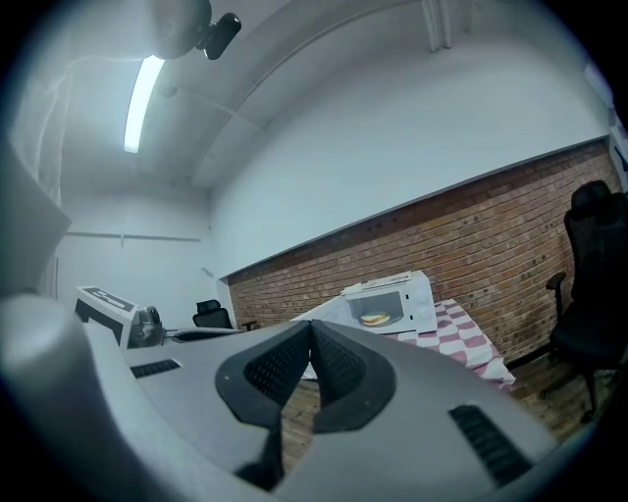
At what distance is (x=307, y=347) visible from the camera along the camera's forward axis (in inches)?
3.87

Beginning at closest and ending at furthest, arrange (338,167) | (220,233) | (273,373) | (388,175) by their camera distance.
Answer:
(273,373) < (388,175) < (338,167) < (220,233)

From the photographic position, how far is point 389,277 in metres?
0.775

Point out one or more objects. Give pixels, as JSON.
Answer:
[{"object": "ceiling strip light", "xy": [141, 98]}]

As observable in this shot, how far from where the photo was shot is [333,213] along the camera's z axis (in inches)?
42.65

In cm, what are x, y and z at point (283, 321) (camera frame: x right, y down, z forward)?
(-36.3, 82.2, 155.3)

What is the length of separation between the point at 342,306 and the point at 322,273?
0.557 meters

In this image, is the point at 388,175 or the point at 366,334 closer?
the point at 366,334

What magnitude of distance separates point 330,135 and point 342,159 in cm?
29.8

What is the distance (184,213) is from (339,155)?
273.1 cm

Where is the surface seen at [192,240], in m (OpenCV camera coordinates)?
(-2.111, -0.129, 2.136)

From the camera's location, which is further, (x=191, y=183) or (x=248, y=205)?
(x=191, y=183)

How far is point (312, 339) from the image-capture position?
0.325 ft

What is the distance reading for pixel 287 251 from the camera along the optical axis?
1.516 metres

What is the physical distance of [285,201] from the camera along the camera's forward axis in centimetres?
135.4

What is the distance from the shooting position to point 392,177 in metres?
0.850

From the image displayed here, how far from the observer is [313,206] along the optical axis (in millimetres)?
1177

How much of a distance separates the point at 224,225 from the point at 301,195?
154.3cm
